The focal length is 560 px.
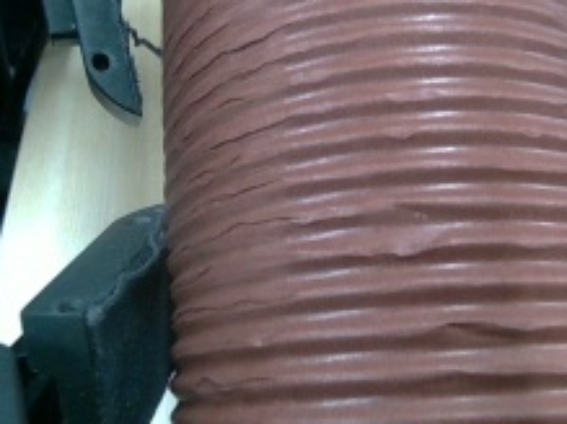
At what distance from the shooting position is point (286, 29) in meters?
0.066

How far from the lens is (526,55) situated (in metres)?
0.062

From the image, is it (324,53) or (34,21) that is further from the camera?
(34,21)

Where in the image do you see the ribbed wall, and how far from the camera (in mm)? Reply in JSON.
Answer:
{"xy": [407, 285], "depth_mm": 55}

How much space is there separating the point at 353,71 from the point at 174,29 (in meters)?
0.032

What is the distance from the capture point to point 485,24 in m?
0.061

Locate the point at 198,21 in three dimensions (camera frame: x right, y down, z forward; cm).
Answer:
(-1.1, -2.5, 7.6)

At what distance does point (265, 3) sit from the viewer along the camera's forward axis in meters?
0.068

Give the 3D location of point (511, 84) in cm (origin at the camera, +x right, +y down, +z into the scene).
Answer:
(2.6, -1.4, 6.1)

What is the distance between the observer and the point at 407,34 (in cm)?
6.1

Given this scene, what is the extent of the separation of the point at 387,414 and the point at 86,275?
0.138 ft

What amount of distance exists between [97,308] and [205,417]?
0.018 m

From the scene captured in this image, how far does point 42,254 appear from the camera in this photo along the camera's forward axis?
26.6cm

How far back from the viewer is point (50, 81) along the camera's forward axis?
35.1 centimetres

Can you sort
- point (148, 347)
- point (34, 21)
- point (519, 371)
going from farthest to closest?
point (34, 21) > point (148, 347) > point (519, 371)

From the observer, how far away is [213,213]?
0.070 meters

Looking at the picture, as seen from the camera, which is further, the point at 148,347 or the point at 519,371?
the point at 148,347

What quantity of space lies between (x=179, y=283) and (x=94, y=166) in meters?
0.238
